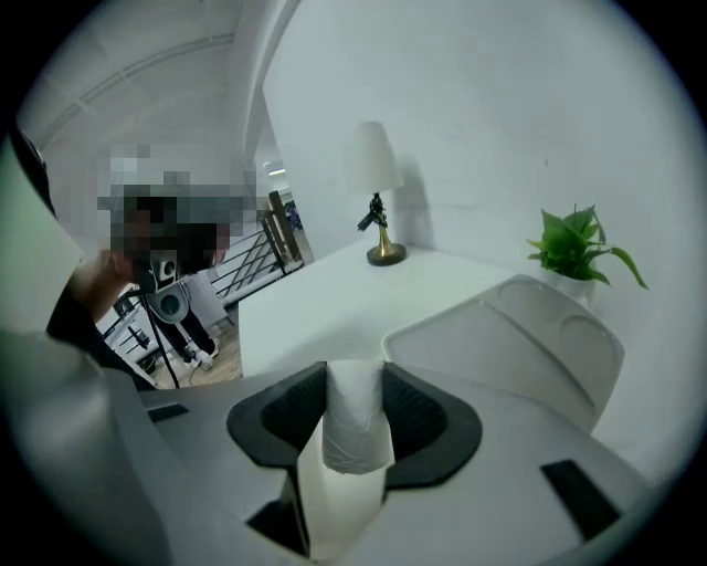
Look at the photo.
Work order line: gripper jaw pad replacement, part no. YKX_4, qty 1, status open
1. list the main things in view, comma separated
lamp, potted plant, white table, pale tray, gripper jaws, white roll, person with blurred face, railing
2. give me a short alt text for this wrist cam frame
Gripper holding a white roll by a white table
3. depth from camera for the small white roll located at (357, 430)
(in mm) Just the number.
79
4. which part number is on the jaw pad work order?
The part number on the work order is YKX_4.
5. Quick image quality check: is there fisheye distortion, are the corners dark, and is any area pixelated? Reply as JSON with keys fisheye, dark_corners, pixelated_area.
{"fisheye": true, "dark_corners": true, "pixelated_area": true}
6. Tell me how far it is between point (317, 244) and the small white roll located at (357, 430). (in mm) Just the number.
1407
